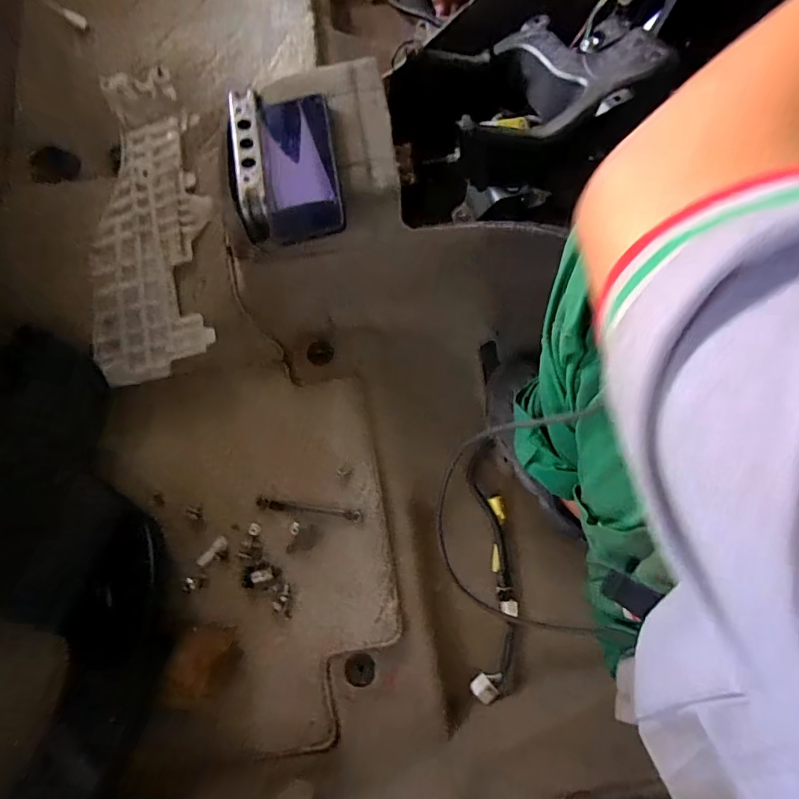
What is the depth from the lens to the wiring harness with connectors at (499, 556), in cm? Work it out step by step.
Edges: (491, 440), (496, 701)
True size across the view ≈ 33.3 cm
Size in pixels = √((496 - 491)² + (701 - 440)²) = 261 px
Focal length ≈ 460 px
Depth = focal length · true size / size in pixels = 460 · 33.3 / 261 = 58.7 cm
